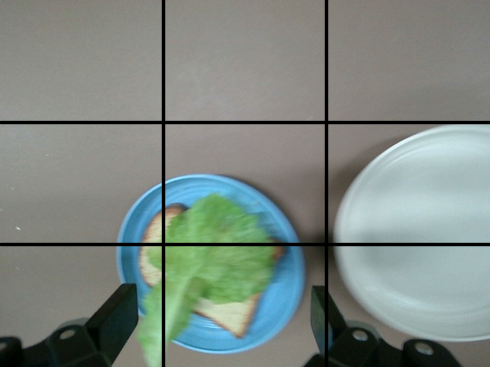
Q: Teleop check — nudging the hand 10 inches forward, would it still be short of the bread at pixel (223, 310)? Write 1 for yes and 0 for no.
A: 0
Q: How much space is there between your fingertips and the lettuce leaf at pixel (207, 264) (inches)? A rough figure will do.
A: 5 inches
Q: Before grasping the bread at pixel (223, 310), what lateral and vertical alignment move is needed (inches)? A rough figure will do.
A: 0 inches to the left, 3 inches down
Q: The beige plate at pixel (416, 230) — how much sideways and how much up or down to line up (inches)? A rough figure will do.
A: 7 inches to the right, 0 inches up
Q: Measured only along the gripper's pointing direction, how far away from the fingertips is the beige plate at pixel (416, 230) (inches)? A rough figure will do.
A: 4 inches
